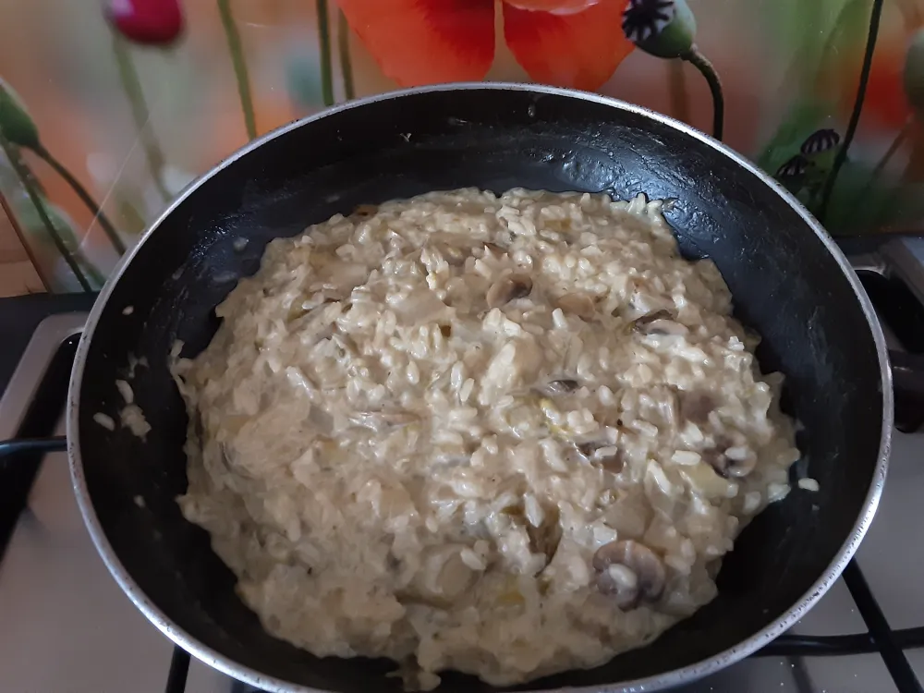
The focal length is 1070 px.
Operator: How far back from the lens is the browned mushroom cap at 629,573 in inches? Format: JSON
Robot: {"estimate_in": 13.9}
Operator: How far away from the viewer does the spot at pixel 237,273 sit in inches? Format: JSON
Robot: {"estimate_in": 17.3}
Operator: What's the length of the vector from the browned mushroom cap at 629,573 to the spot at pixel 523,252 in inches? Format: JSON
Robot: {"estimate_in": 5.4}
